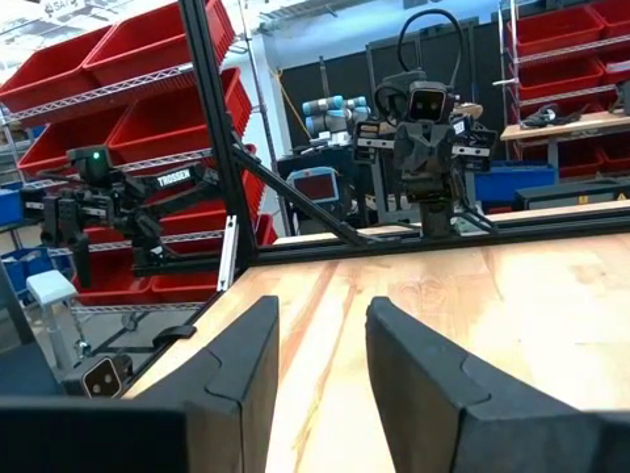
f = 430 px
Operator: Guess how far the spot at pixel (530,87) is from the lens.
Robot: 10.0 ft
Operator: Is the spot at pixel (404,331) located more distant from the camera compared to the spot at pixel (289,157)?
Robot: nope
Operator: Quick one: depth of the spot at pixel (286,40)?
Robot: 14.3 ft
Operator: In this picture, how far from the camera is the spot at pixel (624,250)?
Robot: 2.1 ft
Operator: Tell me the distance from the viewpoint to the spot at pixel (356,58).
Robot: 14.0 ft
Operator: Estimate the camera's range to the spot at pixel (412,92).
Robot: 1.9 ft
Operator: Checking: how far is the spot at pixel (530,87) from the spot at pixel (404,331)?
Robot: 11.3 ft
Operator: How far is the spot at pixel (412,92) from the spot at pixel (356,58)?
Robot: 13.2 ft
